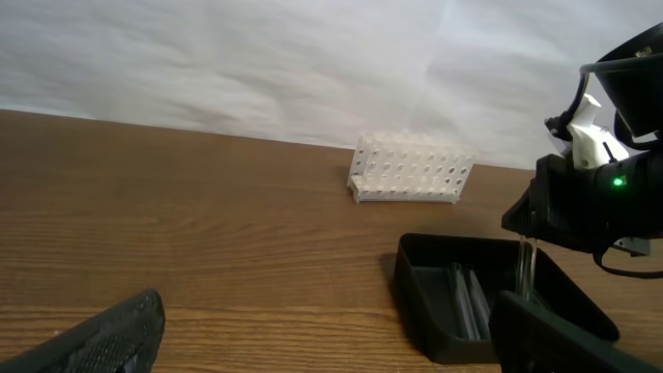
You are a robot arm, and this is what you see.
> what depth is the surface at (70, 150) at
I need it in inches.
18.8 in.
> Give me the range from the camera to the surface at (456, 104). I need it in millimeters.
643 mm.
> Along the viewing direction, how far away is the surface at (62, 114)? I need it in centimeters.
55.5 cm.
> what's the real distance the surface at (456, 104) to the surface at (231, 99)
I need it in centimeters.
41.9 cm.
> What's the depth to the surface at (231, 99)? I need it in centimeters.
58.2 cm.
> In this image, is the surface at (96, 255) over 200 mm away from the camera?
Yes.
